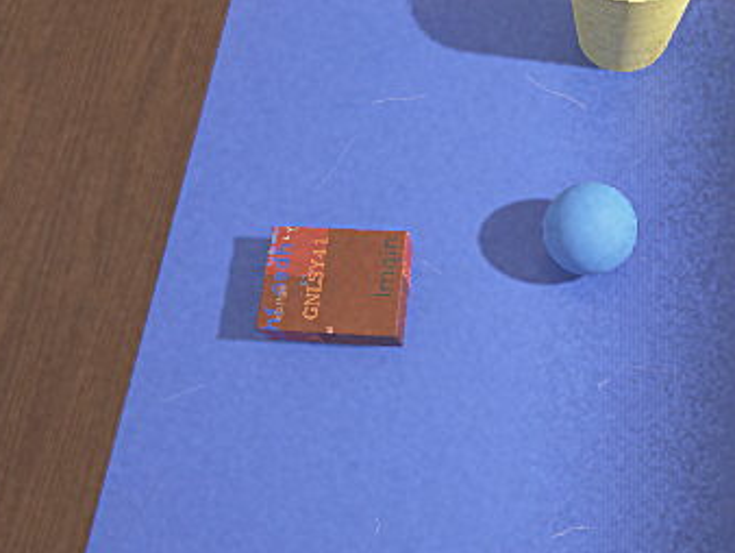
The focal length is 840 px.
Operator: Quick sanity check: the ball at x=590, y=229 more than 30cm out from the camera? (yes/no)
Robot: Yes.
Operator: So how far away from us is the box at x=335, y=286 in this picture?
Robot: The camera is 52.2cm from the box at x=335, y=286.
Operator: Distance from the ball at x=590, y=229 to the box at x=335, y=286?
Robot: It's about 15.8cm.
Operator: For the log: distance between the spot at pixel x=401, y=260 and the spot at pixel x=542, y=160?
Robot: Roughly 12.1cm in a straight line.
Operator: So how far is the spot at pixel x=259, y=462 from the spot at pixel x=305, y=240?
Robot: About 13.8cm, straight-line.
Operator: Estimate the distance between the camera and the spot at pixel x=542, y=160.
Robot: Maybe 55.0cm.
Operator: So how far is the spot at pixel x=351, y=281 from the spot at pixel x=633, y=35?
Robot: Around 23.2cm, point to point.
Operator: Camera-to-spot at pixel x=259, y=462 range?
Robot: Roughly 52.6cm.
